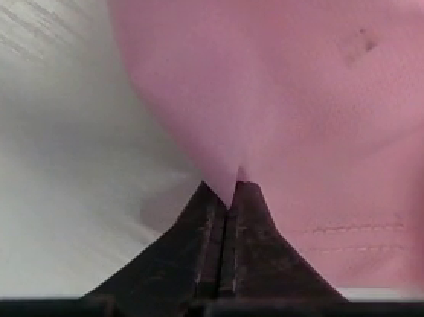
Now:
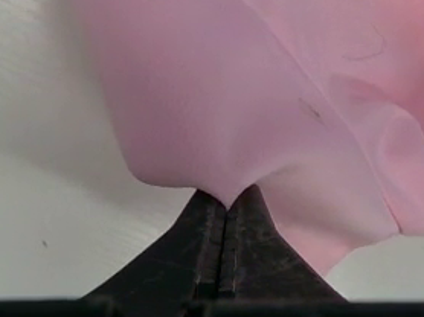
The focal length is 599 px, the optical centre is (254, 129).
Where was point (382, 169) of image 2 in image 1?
out of view
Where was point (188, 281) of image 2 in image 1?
on the gripper
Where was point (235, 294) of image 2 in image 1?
on the gripper
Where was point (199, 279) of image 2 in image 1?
on the gripper
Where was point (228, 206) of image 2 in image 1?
on the gripper
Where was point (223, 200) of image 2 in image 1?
on the gripper
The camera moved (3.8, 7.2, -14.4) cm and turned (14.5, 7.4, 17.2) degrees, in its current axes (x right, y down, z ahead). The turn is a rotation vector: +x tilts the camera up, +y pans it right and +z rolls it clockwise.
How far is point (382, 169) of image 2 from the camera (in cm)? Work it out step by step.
Same point in image 1: out of view, so can't triangulate
Depth by eye ≈ 29.9 cm
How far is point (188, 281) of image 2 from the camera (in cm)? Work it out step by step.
Same point in image 1: it moves with the camera, so can't triangulate
Depth by eye ≈ 8.4 cm
